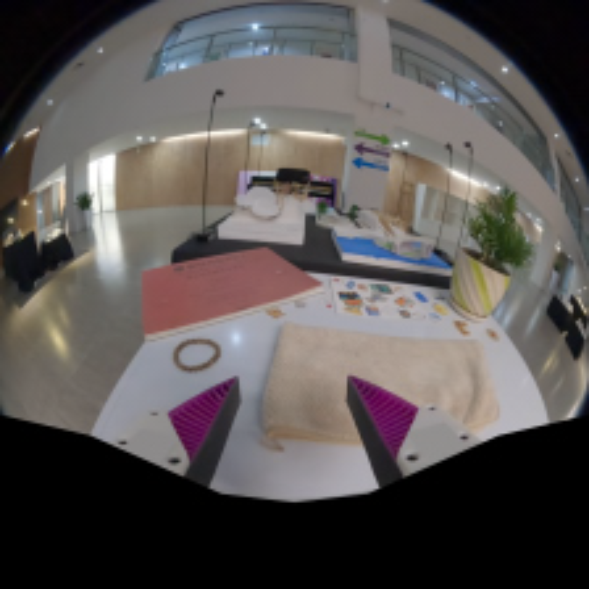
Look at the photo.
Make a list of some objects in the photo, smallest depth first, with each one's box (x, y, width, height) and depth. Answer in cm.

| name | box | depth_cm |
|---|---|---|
| beige cloth | [263, 323, 237, 121] | 25.6 |
| red book | [142, 247, 181, 92] | 44.9 |
| sticker sheet | [331, 276, 124, 47] | 49.8 |
| black stand | [195, 89, 29, 153] | 79.9 |
| blue board | [334, 237, 118, 31] | 80.1 |
| potted green plant | [316, 197, 13, 21] | 120.6 |

